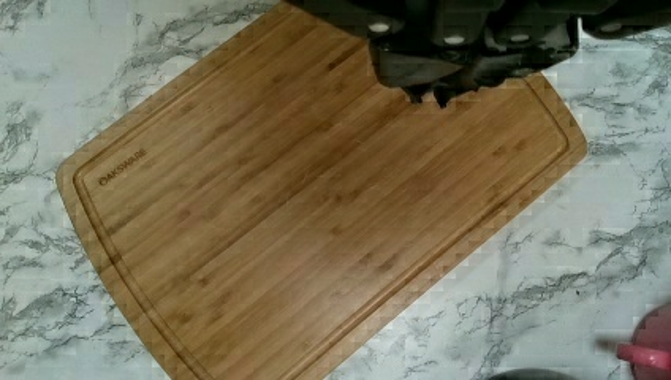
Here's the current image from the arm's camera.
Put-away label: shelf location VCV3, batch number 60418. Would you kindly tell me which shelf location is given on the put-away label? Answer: The shelf location is VCV3.
depth from camera for the cutting board located at [317, 214]
Measure in mm. Answer: 430 mm
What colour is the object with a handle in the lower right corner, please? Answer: It is a pinkish red.
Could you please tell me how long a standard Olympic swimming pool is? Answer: A standard Olympic swimming pool is 50 metres long.
Where along the depth axis is the point at [170, 243], counting from the camera (mm)? Answer: 429 mm
Please estimate how far the point at [53, 173] lies from the cutting board located at [317, 214]. Measure in mm. Answer: 245 mm
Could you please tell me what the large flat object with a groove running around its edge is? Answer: It is a cutting board.
Depth of the point at [182, 182] from the viewer (mm)? Answer: 438 mm
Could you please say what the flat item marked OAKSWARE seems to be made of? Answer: It seems to be made of bamboo.
